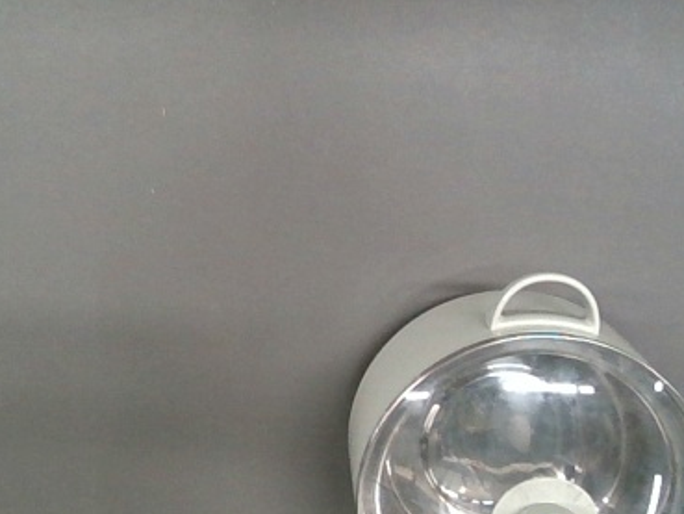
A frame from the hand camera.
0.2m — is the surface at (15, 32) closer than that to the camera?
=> no
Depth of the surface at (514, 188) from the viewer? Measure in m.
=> 0.57
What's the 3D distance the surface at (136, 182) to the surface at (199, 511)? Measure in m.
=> 0.29
